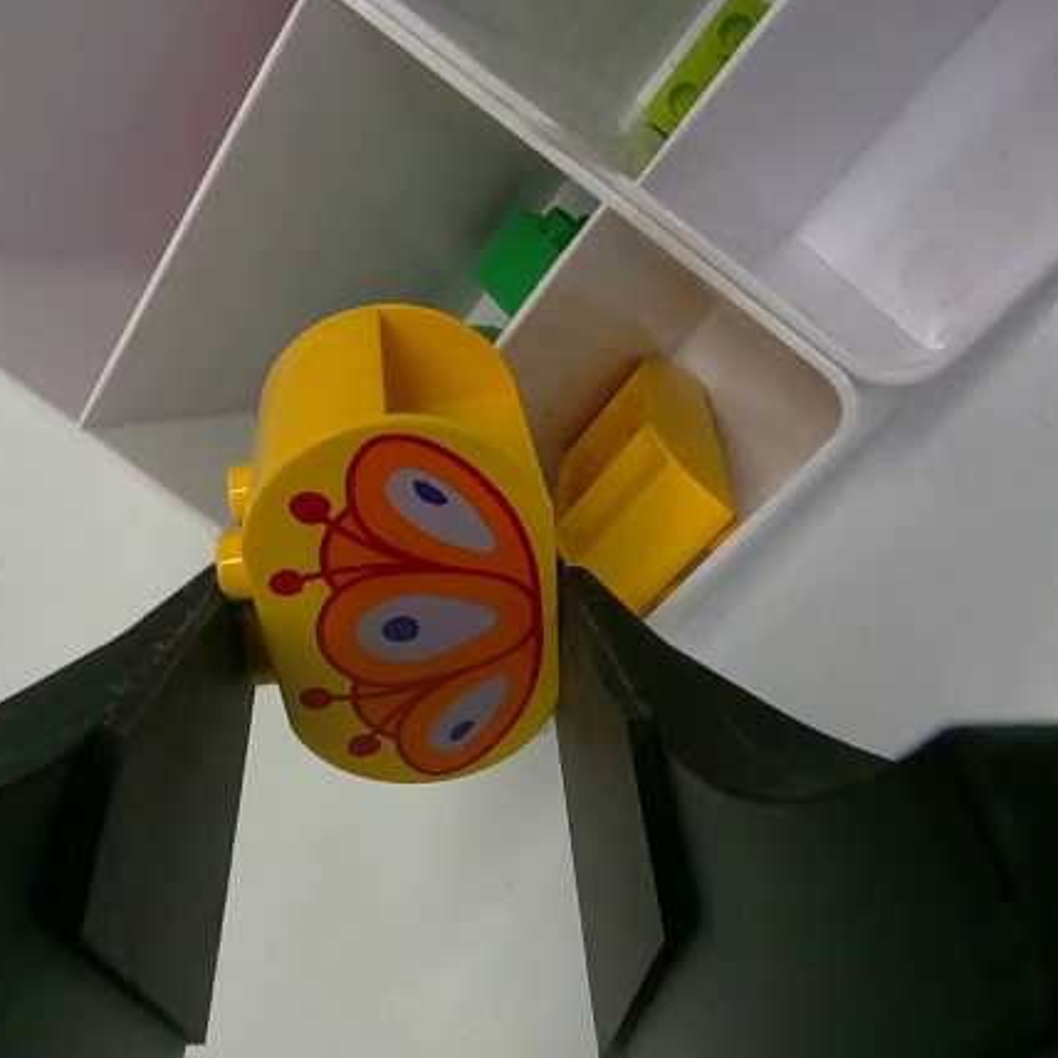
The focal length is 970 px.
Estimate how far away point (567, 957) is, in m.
0.271
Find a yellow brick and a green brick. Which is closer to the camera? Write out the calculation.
Yellow brick: pixel (404, 554), depth: about 12.1 cm
Green brick: pixel (520, 258), depth: about 21.7 cm
Compare the depths: 12.1 < 21.7
Closer to the camera: yellow brick
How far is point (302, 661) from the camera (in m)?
0.128
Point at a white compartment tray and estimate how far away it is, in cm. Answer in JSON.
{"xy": [21, 95], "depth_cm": 17.7}
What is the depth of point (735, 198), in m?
0.169
